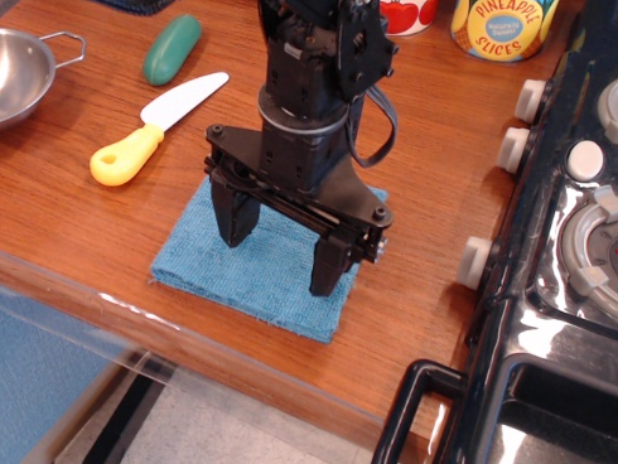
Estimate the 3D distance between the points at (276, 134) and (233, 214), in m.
0.070
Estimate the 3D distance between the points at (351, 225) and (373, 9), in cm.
10.9
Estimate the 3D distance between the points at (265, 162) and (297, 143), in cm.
2.6
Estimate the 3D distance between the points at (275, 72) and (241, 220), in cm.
11.0
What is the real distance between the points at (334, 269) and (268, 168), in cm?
5.8
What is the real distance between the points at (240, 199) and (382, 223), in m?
0.080
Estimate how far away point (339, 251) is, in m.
0.353
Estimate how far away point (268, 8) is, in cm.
31.0
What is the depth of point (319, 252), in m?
0.363
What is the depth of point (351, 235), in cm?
35.4
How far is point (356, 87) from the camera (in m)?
0.313
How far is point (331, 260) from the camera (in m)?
0.361
